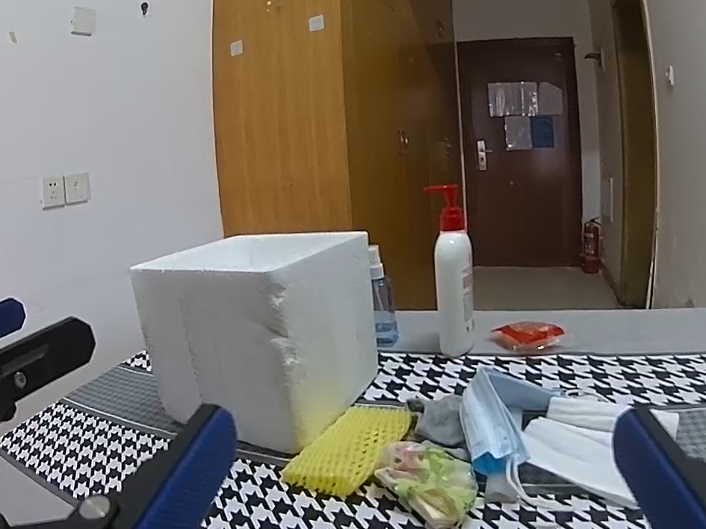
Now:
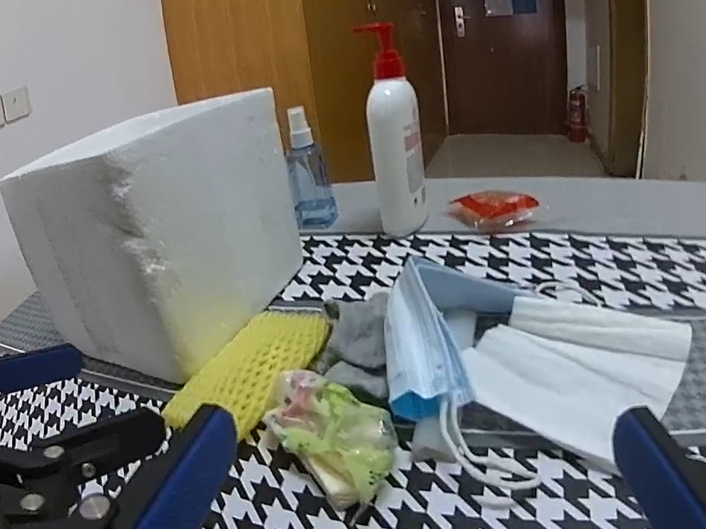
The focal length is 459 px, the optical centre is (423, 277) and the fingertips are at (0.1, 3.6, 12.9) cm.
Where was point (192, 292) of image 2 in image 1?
[312, 383]
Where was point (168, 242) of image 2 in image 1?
[302, 343]
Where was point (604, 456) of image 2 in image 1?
[618, 493]
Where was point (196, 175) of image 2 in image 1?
[321, 295]
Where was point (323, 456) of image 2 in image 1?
[426, 494]
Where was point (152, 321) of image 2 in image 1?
[281, 401]
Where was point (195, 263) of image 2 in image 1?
[316, 362]
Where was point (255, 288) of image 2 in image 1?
[348, 387]
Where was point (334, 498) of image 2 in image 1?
[433, 524]
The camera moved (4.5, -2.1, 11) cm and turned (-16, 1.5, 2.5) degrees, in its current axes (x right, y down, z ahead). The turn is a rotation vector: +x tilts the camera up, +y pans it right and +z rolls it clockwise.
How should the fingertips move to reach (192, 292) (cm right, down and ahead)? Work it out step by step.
Same point in image 1: (312, 383)
Lens distortion: too large to triangulate
Depth ≈ 26.1 cm
Right of the camera ≈ -14.5 cm
Down from the camera ≈ 1.0 cm
Offset = (right, down, depth) - fingertips = (-14.5, 1.0, 26.1) - (0.1, 3.6, 12.9) = (-14.6, -2.6, 13.2) cm
Between the fingers? no
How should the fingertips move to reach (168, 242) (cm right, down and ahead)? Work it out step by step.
Same point in image 1: (302, 343)
Lens distortion: too large to triangulate
Depth ≈ 23.8 cm
Right of the camera ≈ -14.9 cm
Down from the camera ≈ -2.1 cm
Offset = (right, down, depth) - fingertips = (-14.9, -2.1, 23.8) - (0.1, 3.6, 12.9) = (-15.0, -5.7, 10.9) cm
Between the fingers? no
